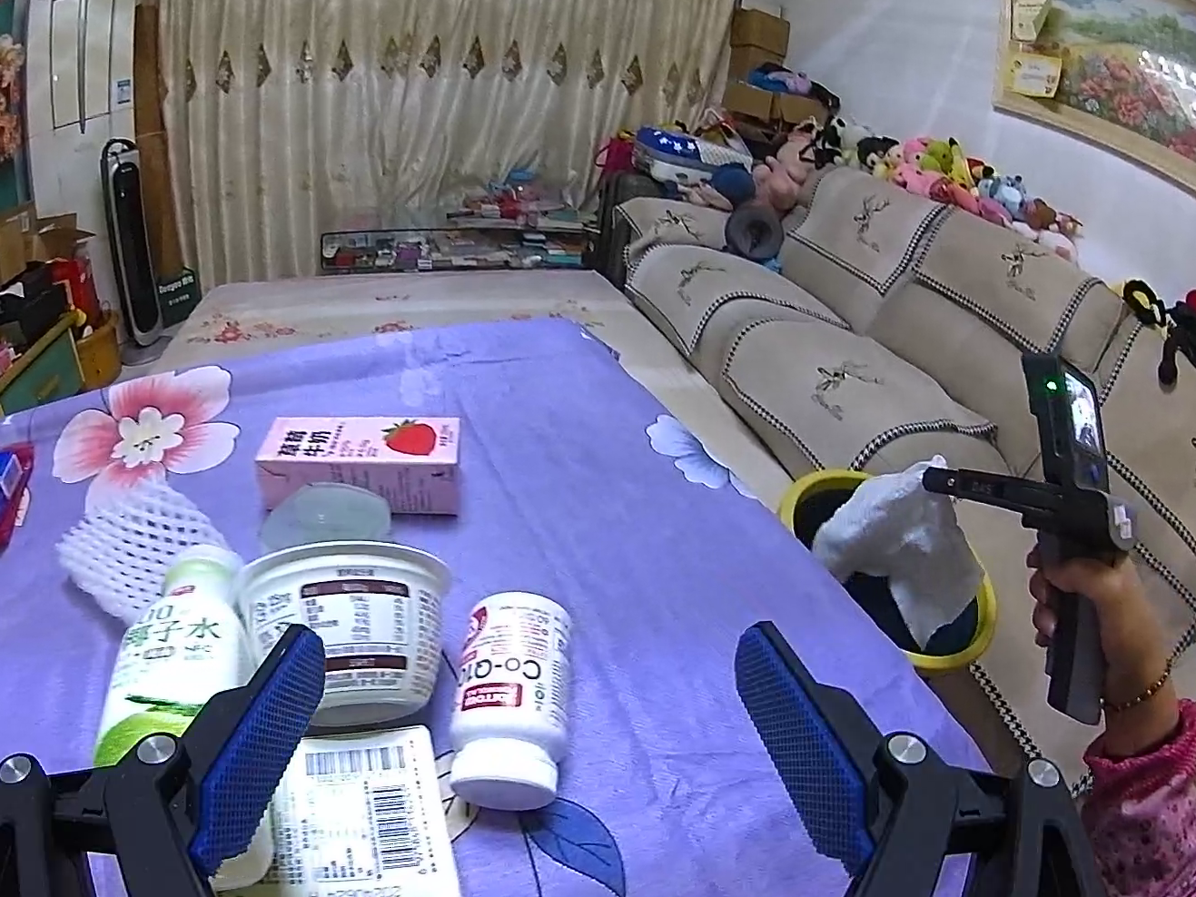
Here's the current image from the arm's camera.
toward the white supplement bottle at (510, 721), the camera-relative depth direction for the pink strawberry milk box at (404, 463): closer
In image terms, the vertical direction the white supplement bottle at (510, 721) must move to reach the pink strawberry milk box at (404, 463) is up.
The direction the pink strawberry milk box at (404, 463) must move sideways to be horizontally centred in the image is right.
